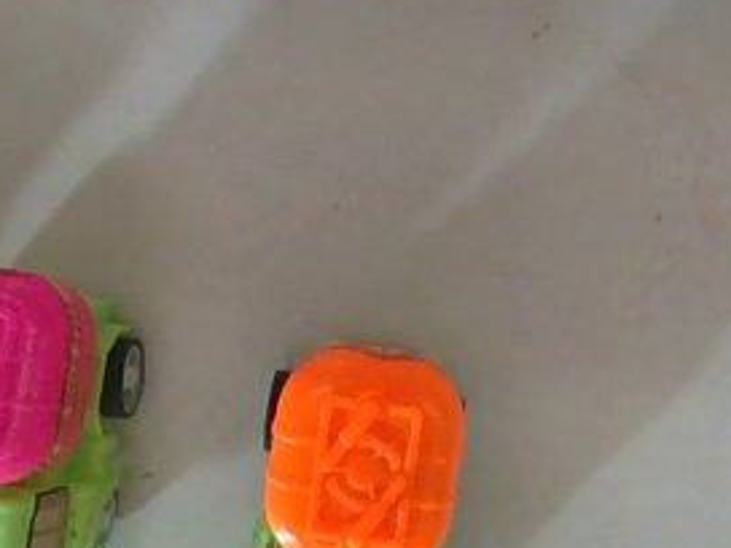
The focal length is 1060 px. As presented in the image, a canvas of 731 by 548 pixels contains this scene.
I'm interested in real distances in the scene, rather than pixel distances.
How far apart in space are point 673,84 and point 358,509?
0.084 metres

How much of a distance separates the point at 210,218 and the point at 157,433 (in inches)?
1.43

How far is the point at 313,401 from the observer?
13.8 cm

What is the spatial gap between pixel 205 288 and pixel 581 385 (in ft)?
0.206

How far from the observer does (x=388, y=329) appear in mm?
171

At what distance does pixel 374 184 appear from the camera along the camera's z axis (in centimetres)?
17.0

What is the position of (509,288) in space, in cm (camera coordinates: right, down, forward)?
(2.3, 0.2, 16.9)

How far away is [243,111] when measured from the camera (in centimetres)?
17.0

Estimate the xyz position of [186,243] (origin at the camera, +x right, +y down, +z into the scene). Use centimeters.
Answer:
(-2.9, -0.5, 17.2)

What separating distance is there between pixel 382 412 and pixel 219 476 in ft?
0.160

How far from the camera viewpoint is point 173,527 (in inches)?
6.89

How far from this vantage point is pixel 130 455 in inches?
6.87

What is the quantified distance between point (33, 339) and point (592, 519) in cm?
9.1

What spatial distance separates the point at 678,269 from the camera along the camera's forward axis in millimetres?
168

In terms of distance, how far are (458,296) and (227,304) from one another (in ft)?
0.123

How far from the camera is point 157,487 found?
0.573ft

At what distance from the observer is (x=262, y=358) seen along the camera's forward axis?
0.566 ft

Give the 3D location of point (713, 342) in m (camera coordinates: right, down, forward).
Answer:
(0.056, 0.011, 0.168)
